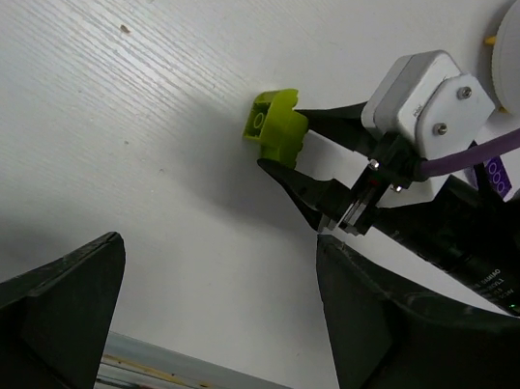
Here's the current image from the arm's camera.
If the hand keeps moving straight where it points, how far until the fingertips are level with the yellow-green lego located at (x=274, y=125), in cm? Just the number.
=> 15.1
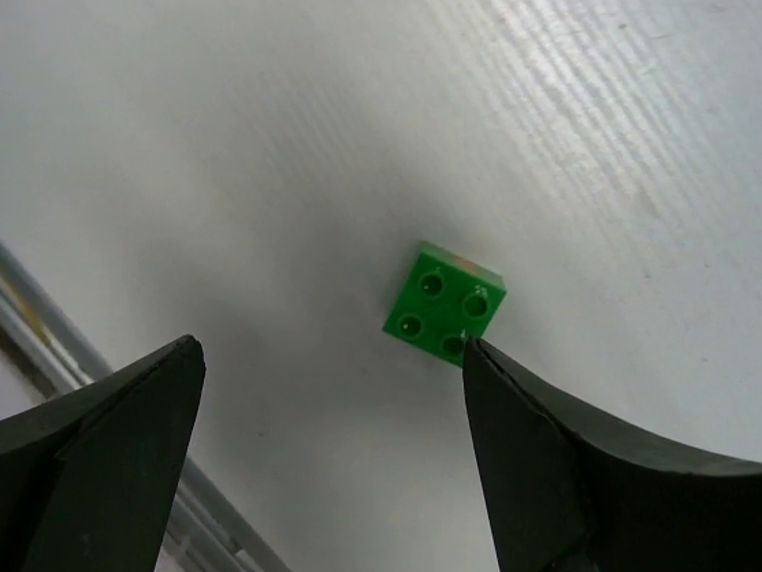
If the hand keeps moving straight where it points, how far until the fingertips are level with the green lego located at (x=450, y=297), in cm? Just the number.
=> 2.9
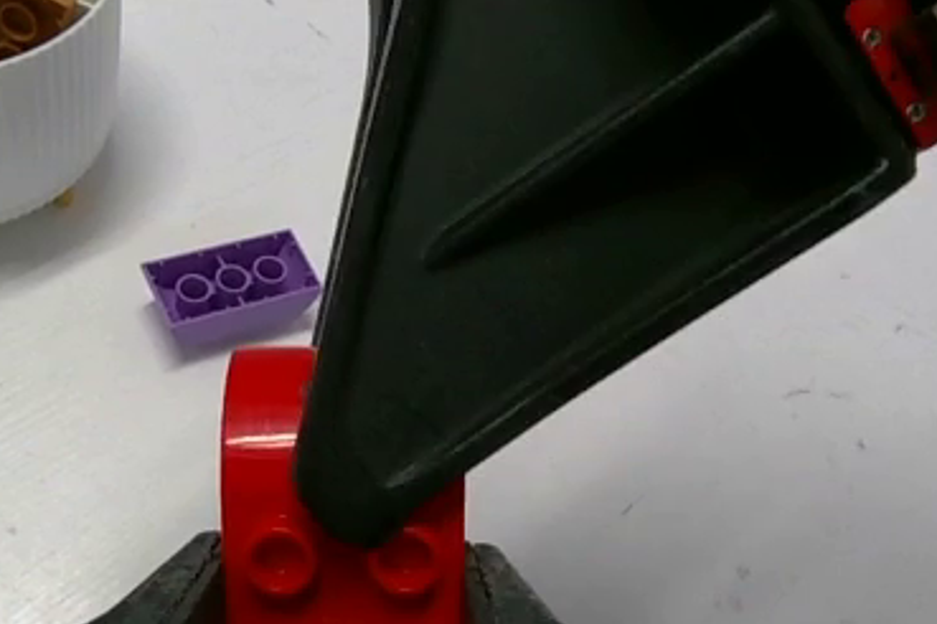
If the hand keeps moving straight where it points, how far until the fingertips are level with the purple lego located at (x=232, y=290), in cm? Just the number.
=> 21.0
